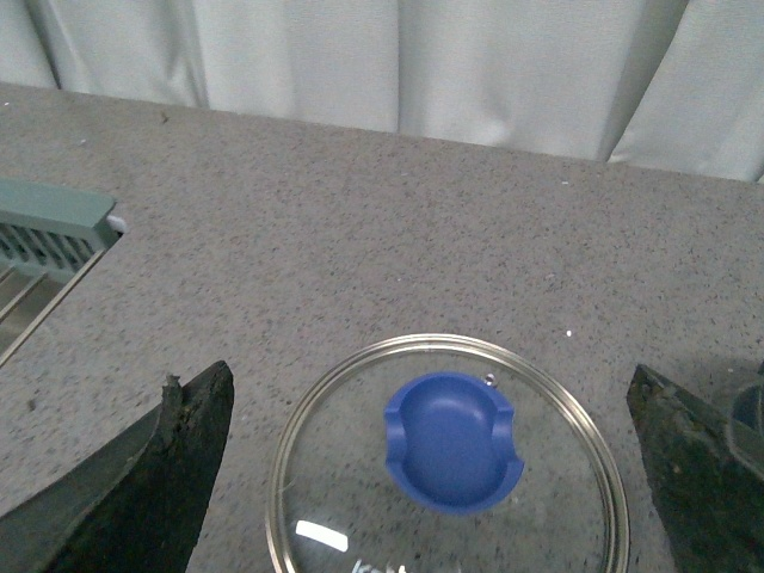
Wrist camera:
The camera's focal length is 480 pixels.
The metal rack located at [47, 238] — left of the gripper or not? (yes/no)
yes
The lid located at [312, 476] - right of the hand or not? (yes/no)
no
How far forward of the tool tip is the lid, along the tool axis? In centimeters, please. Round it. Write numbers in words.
eight centimetres
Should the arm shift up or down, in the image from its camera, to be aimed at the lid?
down
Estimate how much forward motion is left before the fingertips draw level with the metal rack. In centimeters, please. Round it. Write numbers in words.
twenty-eight centimetres
